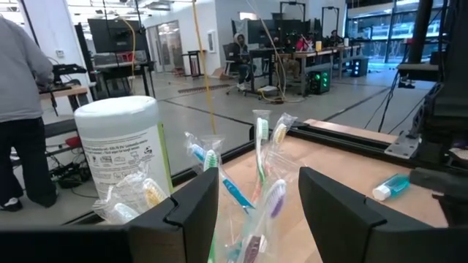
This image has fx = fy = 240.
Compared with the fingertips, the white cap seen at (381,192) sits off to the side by 25 centimeters to the right.
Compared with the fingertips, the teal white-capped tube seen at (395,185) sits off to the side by 29 centimeters to the right.
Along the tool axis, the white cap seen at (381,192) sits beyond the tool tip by 27 centimeters.
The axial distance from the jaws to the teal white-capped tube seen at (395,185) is 28 centimeters.
